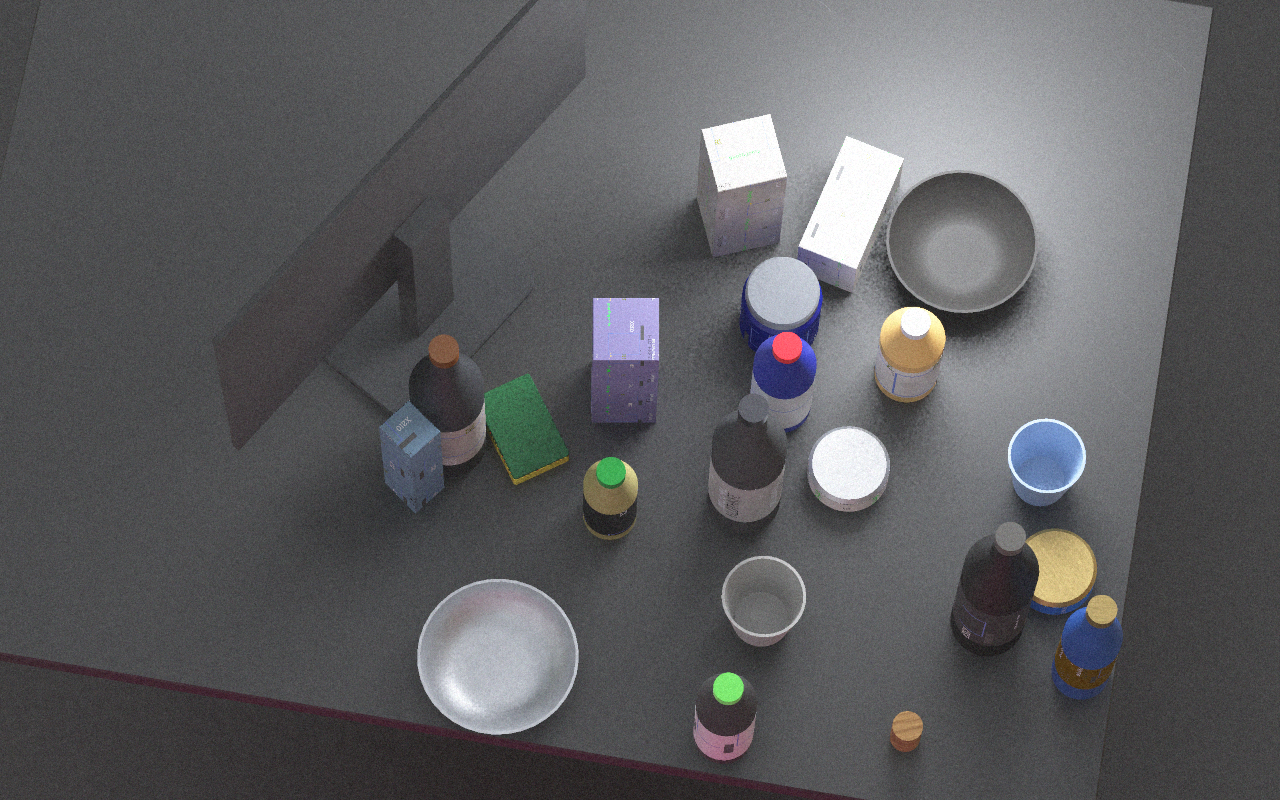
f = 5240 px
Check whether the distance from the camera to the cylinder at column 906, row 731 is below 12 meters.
yes

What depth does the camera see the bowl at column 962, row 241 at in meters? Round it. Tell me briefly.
Close to 5.5 meters.

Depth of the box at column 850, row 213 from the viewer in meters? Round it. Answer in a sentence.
I'd estimate 5.5 meters.

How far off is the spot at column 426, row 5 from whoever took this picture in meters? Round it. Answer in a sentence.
I'd say 5.6 meters.

